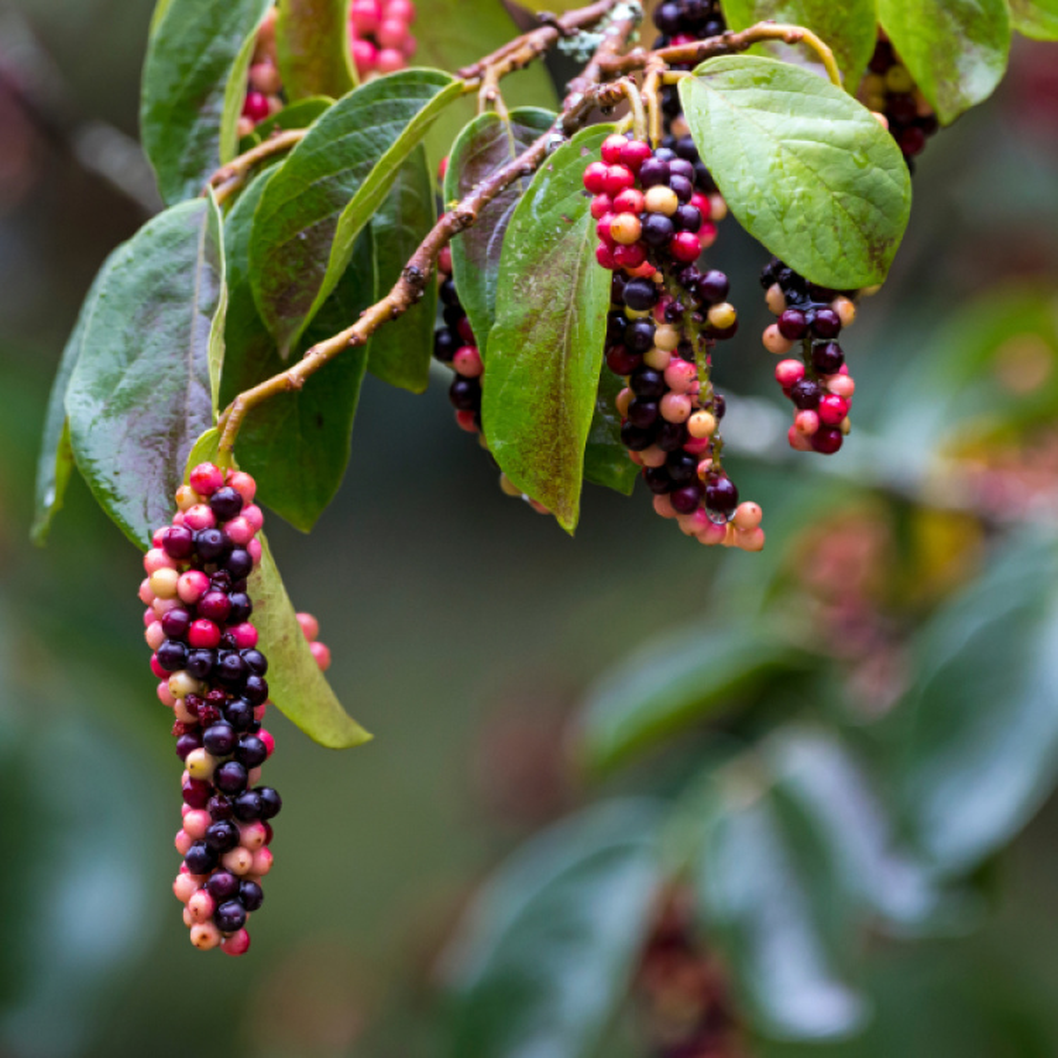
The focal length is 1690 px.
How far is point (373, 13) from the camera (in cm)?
47.5
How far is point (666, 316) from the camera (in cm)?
36.0
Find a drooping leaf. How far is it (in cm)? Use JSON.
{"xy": [548, 335], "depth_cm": 36.9}
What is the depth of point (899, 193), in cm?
36.5
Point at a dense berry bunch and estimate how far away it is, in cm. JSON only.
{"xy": [216, 700], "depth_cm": 34.8}
